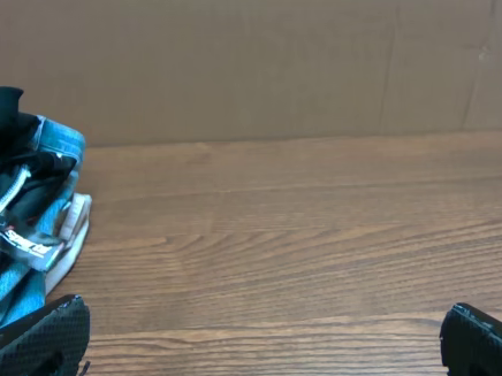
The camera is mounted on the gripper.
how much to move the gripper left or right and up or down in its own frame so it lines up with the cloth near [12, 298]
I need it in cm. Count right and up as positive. [-18.2, -11.6]
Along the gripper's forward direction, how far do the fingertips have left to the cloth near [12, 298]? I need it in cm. 13.0
